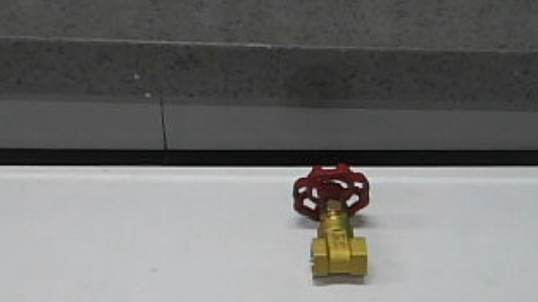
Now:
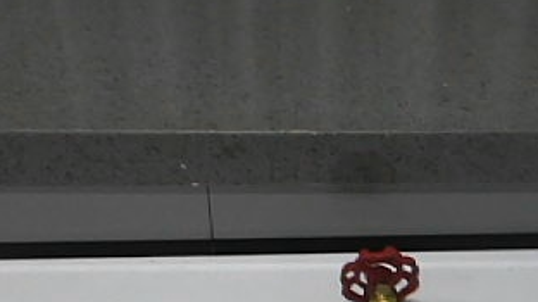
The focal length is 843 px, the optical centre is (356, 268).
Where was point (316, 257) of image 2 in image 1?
[268, 170]
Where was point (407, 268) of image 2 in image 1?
[359, 184]
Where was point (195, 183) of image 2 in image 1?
[148, 94]
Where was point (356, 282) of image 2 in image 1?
[308, 197]
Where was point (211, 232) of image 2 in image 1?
[164, 142]
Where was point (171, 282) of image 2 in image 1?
[125, 192]
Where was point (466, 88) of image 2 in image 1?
[422, 3]
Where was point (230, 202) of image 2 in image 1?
[183, 114]
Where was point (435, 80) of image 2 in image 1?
out of view
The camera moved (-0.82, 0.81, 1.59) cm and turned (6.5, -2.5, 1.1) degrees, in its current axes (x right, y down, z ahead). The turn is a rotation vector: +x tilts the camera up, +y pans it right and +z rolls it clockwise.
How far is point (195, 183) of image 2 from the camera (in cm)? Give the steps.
Match in image 1: (148, 94)
Lens distortion: small
Without the rotation = (148, 94) rotated by (-6.5, 2.5, -1.1) degrees = (187, 197)
Parallax in y = 197 − 183 = 14 px
Pixels from centre = 197 − 268 = -71 px
Depth = (focal length × move down − pixels from centre × move ahead) / parallax = (843 × 0.81 − (-71) × 1.59) / 14 = (682.83 − (-112.89)) / 14 = 795.72 / 14 = 56.8 cm
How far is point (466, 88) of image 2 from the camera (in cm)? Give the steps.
Match in image 1: (422, 3)
Lens distortion: small
Without the rotation = (422, 3) rotated by (-6.5, 2.5, -1.1) degrees = (453, 103)
Parallax in y = 103 − 88 = 15 px
Pixels from centre = 103 − 268 = -165 px
Depth = (focal length × move down − pixels from centre × move ahead) / parallax = (843 × 0.81 − (-165) × 1.59) / 15 = (682.83 − (-262.35)) / 15 = 945.18 / 15 = 63.0 cm
